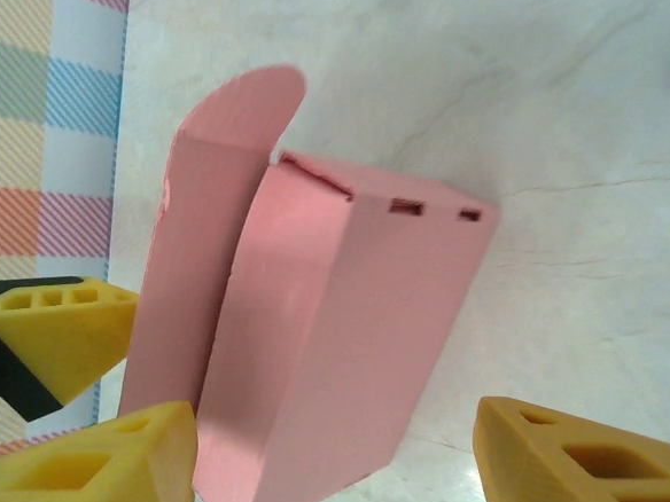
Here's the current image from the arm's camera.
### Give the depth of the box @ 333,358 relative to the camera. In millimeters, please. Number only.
162

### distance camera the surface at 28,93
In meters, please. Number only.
0.564

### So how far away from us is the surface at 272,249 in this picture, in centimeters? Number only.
15.1

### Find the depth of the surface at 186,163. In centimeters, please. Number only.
13.6

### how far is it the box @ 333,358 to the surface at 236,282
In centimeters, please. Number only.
4.4

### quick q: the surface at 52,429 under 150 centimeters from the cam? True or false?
True

